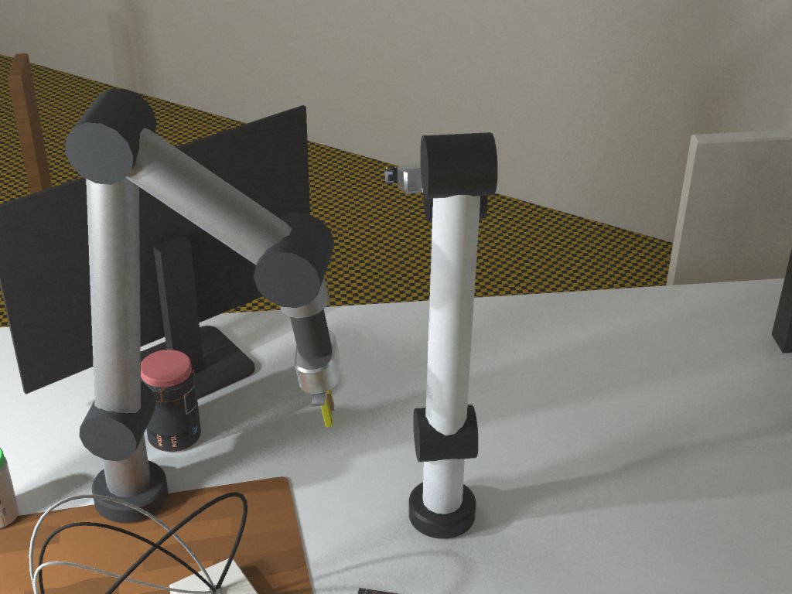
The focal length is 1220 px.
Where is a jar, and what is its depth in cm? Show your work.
Position in the image: (172, 401)
Endpoints: (164, 349), (176, 451)
Apparent span = sqrt((176 - 164)^2 + (451 - 349)^2) = 103 px
True span: about 16.9 cm
Distance from the camera = focal length * true span / apparent span = 1220 * 16.9 / 103 = 200.2 cm
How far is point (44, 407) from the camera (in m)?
2.093
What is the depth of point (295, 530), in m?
1.864
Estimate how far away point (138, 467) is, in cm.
184.9
